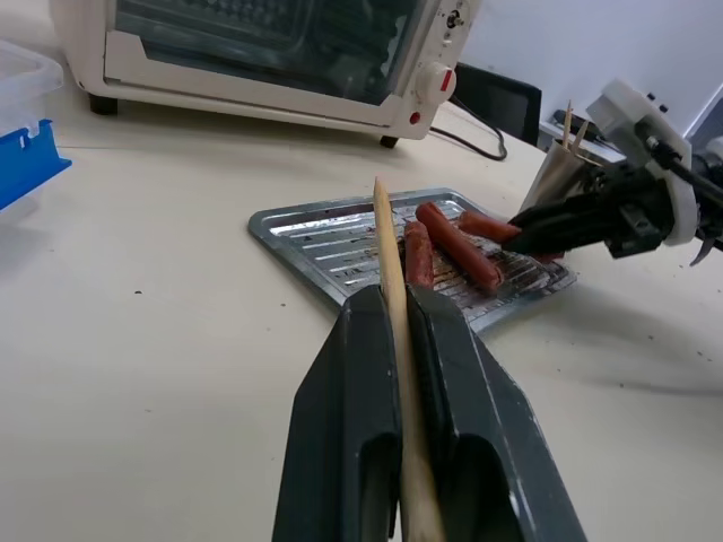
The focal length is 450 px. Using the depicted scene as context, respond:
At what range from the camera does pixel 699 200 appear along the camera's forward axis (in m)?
0.278

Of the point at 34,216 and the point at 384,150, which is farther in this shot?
the point at 384,150

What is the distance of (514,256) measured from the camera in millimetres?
355

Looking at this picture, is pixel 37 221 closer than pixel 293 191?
Yes

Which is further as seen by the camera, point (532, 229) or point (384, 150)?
point (384, 150)

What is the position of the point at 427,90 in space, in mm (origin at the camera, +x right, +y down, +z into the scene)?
(70, -184, 440)

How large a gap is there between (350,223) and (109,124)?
0.607 ft

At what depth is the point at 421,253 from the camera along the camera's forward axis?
10.96 inches

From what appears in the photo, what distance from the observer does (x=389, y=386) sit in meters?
0.064

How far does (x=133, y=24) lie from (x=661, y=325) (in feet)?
1.464

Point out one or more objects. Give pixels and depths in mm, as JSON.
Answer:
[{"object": "skewer", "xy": [386, 254], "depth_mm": 113}]

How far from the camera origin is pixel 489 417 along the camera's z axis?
0.201 ft

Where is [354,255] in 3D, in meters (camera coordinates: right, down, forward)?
(-0.002, -0.012, 0.269)

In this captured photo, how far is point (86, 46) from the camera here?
0.286 metres

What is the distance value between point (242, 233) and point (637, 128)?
0.251m

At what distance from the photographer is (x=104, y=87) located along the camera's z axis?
11.76 inches

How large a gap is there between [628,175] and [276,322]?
25.6 cm

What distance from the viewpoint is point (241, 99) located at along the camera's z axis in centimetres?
35.2
